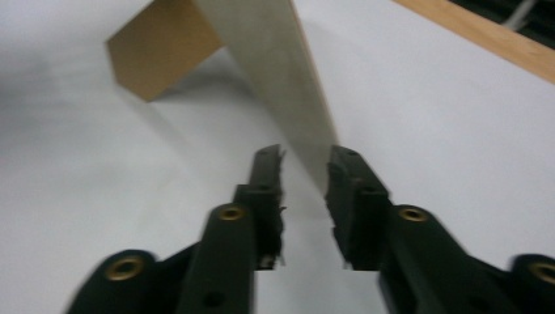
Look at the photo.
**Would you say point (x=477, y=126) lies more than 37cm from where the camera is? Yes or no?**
no

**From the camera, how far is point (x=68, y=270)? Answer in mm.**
approx. 186mm

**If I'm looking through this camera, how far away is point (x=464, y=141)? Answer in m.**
approx. 0.247m

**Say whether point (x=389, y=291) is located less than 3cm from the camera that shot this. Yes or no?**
no

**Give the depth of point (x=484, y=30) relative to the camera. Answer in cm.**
approx. 36.8cm

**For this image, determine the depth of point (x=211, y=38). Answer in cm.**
approx. 20.9cm

